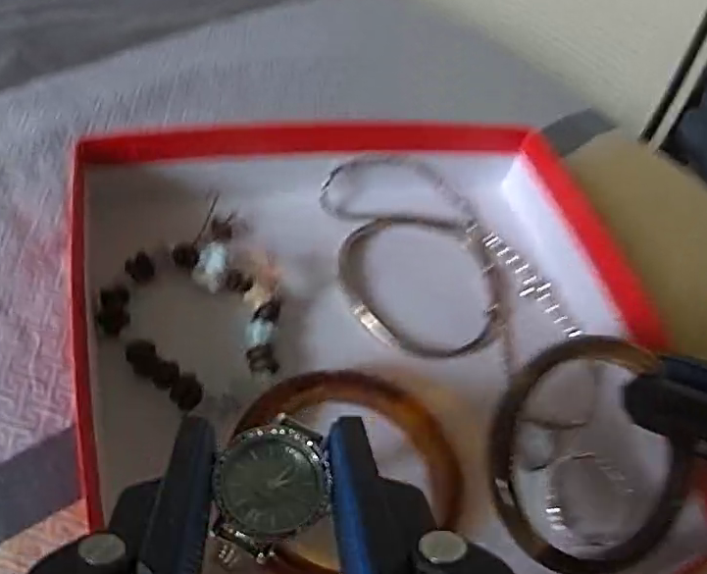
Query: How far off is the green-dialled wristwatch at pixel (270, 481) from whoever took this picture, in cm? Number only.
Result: 10.8
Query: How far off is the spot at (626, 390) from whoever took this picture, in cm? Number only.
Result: 18.3
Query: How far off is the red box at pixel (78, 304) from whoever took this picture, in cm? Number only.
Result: 16.5
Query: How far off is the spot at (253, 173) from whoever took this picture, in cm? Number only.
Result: 24.1
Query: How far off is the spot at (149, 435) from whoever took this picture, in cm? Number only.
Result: 17.6
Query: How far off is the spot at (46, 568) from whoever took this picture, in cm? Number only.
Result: 6.5
